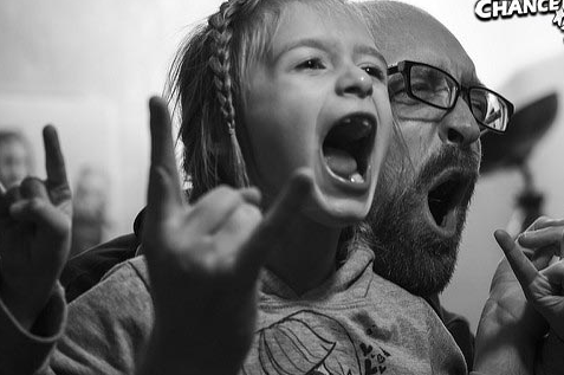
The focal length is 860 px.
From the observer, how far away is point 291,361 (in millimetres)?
657

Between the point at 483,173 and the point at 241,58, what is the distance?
33.1 inches

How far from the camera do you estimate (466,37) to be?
4.08 ft

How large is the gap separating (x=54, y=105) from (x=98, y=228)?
0.26 meters

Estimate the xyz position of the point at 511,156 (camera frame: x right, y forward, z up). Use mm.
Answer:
(400, 1510, 54)

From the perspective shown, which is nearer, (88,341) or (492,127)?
(88,341)

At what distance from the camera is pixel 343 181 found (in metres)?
0.62

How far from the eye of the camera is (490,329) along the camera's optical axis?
849 millimetres

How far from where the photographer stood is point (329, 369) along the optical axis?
0.66 meters

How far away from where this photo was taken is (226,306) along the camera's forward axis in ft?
1.49

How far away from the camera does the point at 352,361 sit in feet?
2.23

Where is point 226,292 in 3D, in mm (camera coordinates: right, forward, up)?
(-29, 449, -55)

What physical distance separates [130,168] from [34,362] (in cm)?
121

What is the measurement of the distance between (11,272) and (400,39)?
592 millimetres

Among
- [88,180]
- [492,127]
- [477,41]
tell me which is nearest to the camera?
[492,127]

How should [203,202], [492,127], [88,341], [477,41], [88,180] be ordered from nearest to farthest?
[203,202], [88,341], [492,127], [477,41], [88,180]

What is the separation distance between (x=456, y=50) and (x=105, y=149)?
2.98ft

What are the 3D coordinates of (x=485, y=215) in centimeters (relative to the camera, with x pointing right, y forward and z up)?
(34, 143, -5)

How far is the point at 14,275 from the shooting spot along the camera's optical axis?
53cm

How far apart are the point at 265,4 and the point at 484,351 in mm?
393

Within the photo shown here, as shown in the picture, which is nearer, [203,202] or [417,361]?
[203,202]

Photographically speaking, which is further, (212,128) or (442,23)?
(442,23)

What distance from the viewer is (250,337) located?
0.47 metres
